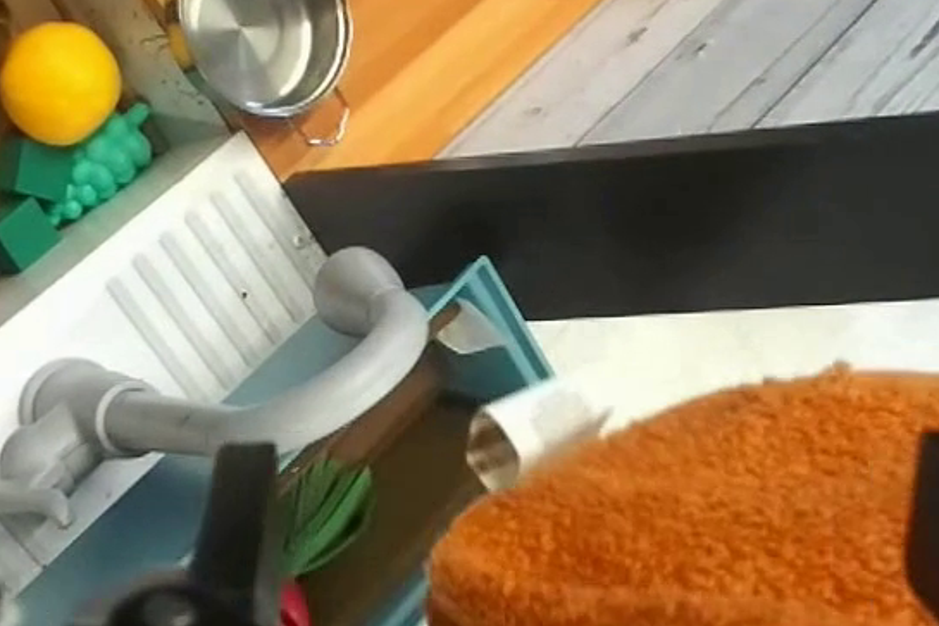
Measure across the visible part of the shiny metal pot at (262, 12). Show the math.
True size ≈ 8.5 cm
Edge pixels: (178, 23), (347, 6)
Apparent size = √((347 − 178)² + (23 − 6)²) = 170 px
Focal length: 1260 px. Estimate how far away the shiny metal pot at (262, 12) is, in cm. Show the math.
Distance from the camera = focal length × true size ÷ apparent size = 1260 × 8.5 ÷ 170 = 63.0 cm
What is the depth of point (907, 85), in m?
0.476
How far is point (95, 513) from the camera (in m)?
0.553
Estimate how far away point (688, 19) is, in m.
0.676
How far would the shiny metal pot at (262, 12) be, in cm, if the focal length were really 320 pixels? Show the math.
Distance from the camera = focal length × true size ÷ apparent size = 320 × 8.5 ÷ 170 = 16.0 cm
